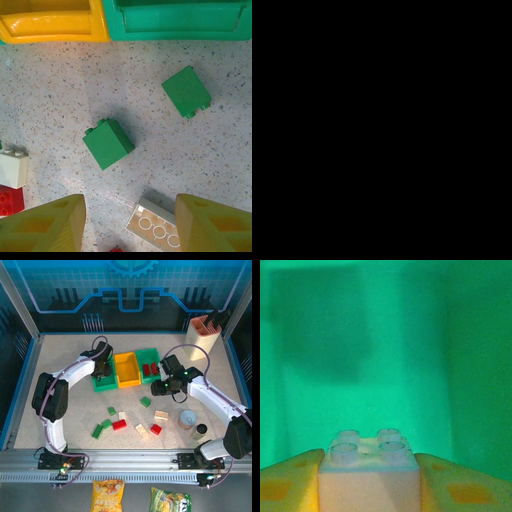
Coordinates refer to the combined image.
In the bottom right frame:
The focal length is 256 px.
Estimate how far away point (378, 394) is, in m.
0.15
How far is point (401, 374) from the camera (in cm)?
15.2
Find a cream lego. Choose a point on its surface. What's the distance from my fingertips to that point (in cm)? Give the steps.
Where the fingertips would meet: pixel (370, 466), depth ~ 9.3 cm
Cream lego: pixel (366, 468), depth ~ 7.6 cm
Ahead = object depth - fingertip depth = 7.6 - 9.3 = -1.7 cm
Right of the fingertips ~ -0.1 cm
Down from the fingertips ~ -0.6 cm
Total distance = sqrt(ahead**2 + right**2 + down**2) = sqrt((-1.7)**2 + (-0.1)**2 + (-0.6)**2) = 1.8 cm
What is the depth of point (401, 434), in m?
0.15
